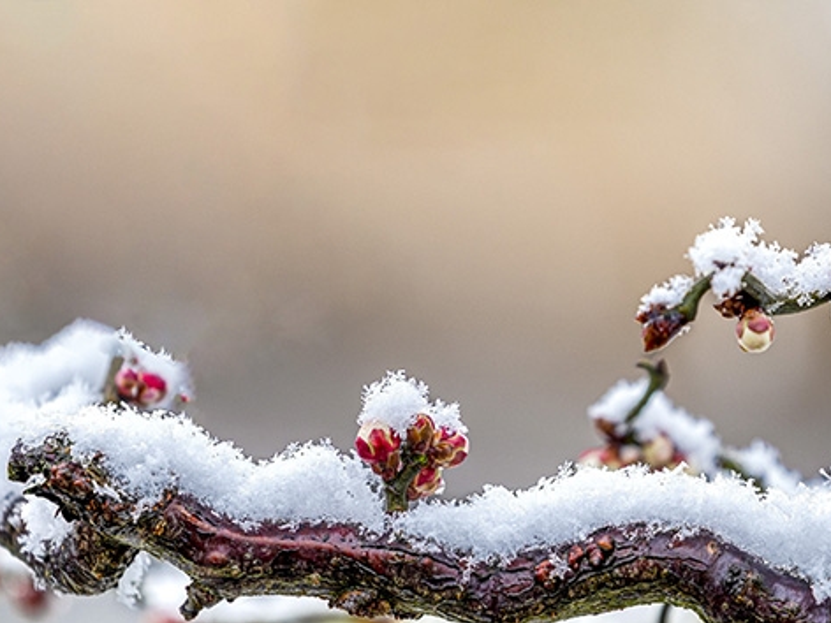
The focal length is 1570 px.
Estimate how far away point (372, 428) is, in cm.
18.9
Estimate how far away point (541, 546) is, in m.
0.190
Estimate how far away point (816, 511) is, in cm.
19.3
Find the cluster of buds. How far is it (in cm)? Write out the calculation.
Position in the image: (411, 456)
Endpoints: (360, 458), (467, 453)
Apparent span = sqrt((467 - 360)**2 + (458 - 453)**2) = 107 px
Physical span ~ 1.3 cm
Distance = focal length * physical span / apparent span = 1570 * 1.3 / 107 = 19.1 cm
